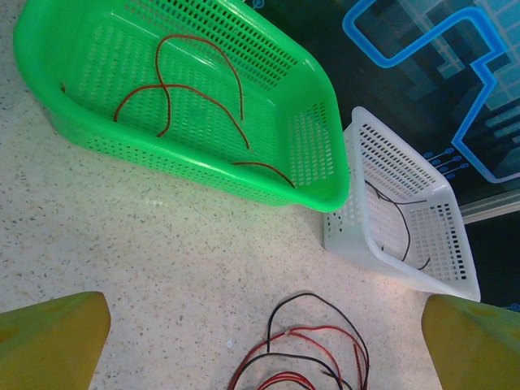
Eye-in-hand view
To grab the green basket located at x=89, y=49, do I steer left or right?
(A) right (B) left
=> (B)
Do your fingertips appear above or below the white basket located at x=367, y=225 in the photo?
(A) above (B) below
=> (B)
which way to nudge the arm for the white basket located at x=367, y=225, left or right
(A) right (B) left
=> (A)
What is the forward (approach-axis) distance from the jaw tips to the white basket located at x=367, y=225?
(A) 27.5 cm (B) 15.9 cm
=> (A)
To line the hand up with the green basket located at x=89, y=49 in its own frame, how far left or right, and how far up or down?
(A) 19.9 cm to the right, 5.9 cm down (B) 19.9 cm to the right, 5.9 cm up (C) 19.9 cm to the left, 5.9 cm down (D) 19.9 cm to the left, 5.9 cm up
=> (D)
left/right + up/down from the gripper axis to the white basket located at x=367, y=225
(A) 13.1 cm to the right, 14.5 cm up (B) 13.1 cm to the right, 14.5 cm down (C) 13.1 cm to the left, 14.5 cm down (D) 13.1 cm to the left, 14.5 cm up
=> (B)
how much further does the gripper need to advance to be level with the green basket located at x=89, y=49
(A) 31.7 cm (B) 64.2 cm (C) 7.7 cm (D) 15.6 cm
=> (A)
